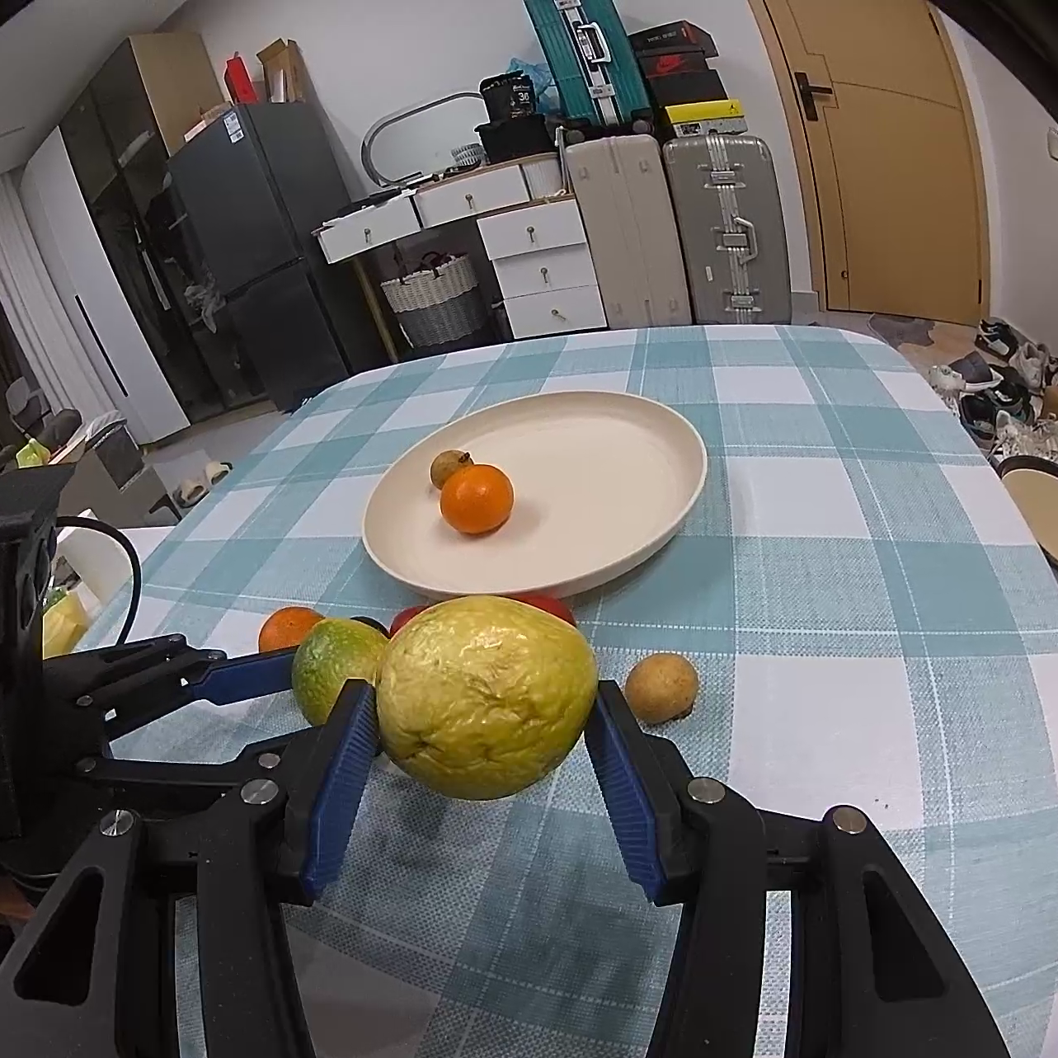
Q: Does the yellow wrinkled fruit at (486, 683) measure wider than 0.07 m across?
A: No
Q: From where this photo was taken, how far away is the small brown fruit at (660, 686) in m?
A: ~0.159 m
Q: Report the depth value at the yellow wrinkled fruit at (486, 683). [m]
A: ~0.093 m
